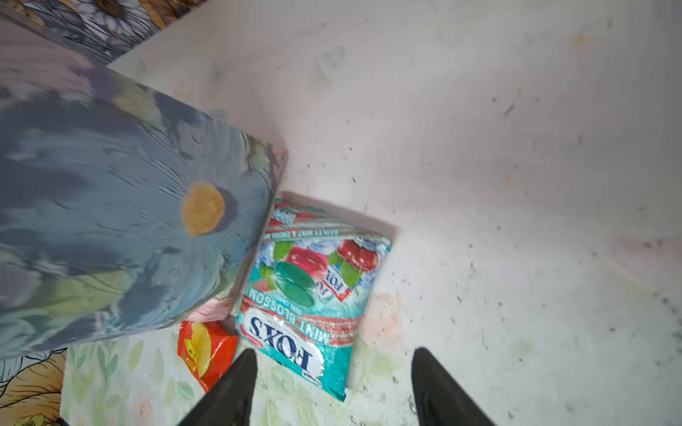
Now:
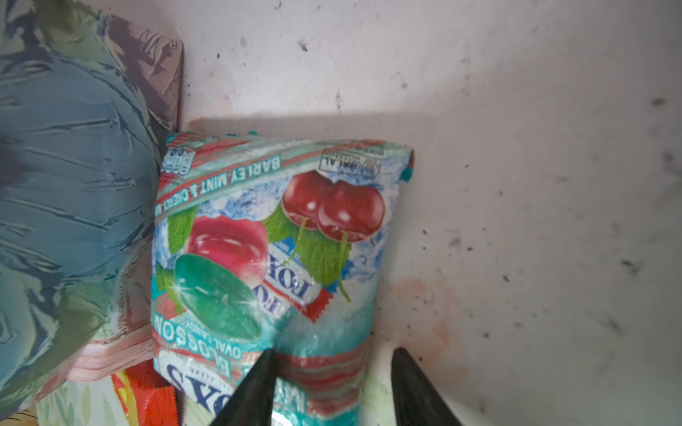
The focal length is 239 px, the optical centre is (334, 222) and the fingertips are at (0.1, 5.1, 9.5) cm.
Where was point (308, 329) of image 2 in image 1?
[338, 304]
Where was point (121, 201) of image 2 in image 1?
[251, 229]
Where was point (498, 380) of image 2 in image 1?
[413, 340]
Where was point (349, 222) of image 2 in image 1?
[363, 263]
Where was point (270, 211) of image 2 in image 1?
[331, 252]
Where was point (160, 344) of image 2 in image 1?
[251, 305]
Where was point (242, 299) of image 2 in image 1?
[309, 287]
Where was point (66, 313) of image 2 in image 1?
[223, 278]
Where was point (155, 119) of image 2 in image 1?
[270, 188]
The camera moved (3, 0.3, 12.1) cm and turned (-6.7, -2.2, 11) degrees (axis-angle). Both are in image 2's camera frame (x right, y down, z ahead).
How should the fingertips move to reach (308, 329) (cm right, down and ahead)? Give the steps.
Same point in image 1: (338, 304)
Lens distortion: small, but non-square pixels can throw off triangulation
Estimated depth ≈ 8.6 cm
Right of the camera ≈ -0.9 cm
Down from the camera ≈ 3.6 cm
Offset = (right, down, depth) − fingertips = (-0.9, 3.6, 8.6) − (0.1, 5.1, 9.5) = (-1.0, -1.5, -0.9) cm
Would closing now pinch that exact spot? maybe
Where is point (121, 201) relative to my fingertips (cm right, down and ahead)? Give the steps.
Same point in image 1: (251, 229)
Lens distortion: small
Without the rotation = (251, 229) rotated by (6.7, 2.2, -11) degrees = (261, 216)
Disparity in x = 261 − 121 = 140 px
Pixels from centre = 261 − 334 = -73 px
Depth = (focal length × move right − pixels from centre × move ahead) / disparity = (239 × 3 − (-73) × 12.1) / 140 = (717 − (-883.3)) / 140 = 1600.3 / 140 = 11.4 cm
Right of the camera = (x − centre x) × depth / focal length = (121 − 334) × 11.4 / 239 = -10.2 cm
Down from the camera = (y − centre y) × depth / focal length = (201 − 222) × 11.4 / 239 = -1.0 cm
Offset = (right, down, depth) − fingertips = (-10.2, -1.0, 11.4) − (0.1, 5.1, 9.5) = (-10.3, -6.1, 1.9) cm
Would closing now pinch that exact spot? no
